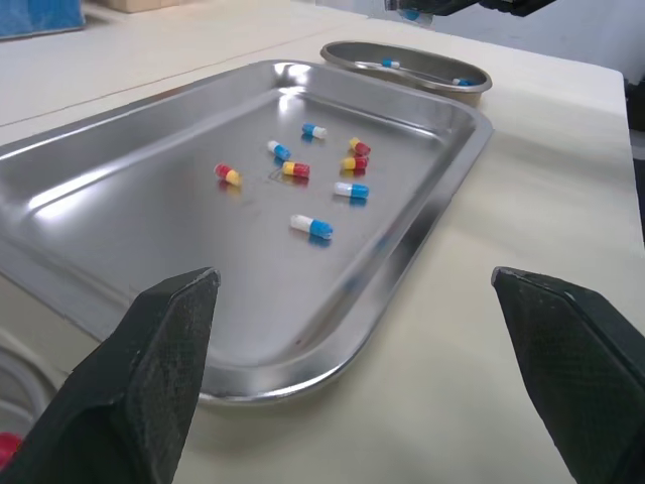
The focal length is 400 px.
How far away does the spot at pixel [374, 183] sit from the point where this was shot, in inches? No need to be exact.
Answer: Its depth is about 10 in.
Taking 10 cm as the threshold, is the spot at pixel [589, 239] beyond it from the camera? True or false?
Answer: true
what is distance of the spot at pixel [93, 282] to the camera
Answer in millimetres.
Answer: Estimated at 162 mm.
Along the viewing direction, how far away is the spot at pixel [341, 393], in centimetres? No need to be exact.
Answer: 14 cm.
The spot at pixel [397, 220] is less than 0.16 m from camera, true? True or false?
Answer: false
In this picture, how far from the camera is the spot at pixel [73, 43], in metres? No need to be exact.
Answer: About 0.42 m.
